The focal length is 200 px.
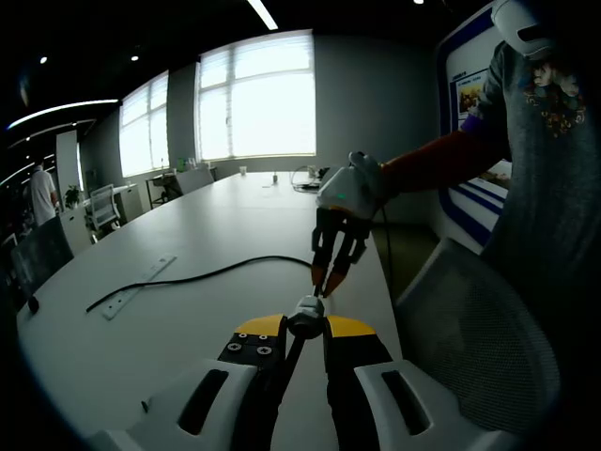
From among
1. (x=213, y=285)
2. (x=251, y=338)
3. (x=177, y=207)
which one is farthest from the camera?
(x=177, y=207)

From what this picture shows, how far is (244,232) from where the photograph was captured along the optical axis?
0.66m

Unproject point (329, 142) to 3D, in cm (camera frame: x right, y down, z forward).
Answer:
(29.4, -100.1, 218.3)

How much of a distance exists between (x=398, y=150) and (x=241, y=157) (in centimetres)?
201.1

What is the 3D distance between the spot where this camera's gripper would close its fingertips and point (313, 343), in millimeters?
206

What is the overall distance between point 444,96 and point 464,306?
2453 mm

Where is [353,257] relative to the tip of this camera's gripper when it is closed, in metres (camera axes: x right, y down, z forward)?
(0.067, -0.015, 0.160)

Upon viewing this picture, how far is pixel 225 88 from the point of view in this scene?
217.8cm

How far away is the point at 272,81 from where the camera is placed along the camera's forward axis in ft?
6.73

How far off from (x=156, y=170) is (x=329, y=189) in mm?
3993

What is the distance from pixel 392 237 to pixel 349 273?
6.920 ft

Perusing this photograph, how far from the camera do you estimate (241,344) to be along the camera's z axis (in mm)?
77

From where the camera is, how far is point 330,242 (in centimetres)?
29.0

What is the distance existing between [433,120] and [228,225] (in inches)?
97.47

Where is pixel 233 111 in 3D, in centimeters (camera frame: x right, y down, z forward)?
(-98.3, -161.3, 230.4)

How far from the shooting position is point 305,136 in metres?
2.28

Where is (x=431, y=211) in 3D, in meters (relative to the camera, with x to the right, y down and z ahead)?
(1.678, -0.206, 2.236)

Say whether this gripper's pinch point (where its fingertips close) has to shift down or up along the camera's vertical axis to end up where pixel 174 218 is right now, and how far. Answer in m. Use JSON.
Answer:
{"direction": "up", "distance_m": 0.102}

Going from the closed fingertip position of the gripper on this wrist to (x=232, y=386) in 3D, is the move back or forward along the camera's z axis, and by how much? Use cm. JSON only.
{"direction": "back", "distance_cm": 7.0}

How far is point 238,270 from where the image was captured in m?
0.46

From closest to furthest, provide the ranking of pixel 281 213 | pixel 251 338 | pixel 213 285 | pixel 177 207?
pixel 251 338 → pixel 213 285 → pixel 281 213 → pixel 177 207

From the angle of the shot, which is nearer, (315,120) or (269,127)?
(315,120)

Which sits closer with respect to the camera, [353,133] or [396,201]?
[353,133]

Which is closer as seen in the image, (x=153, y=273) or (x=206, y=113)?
(x=153, y=273)

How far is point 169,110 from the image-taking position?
95.20 inches

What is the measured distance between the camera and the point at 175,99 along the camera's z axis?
2.32 metres

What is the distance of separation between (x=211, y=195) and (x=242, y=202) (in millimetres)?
331
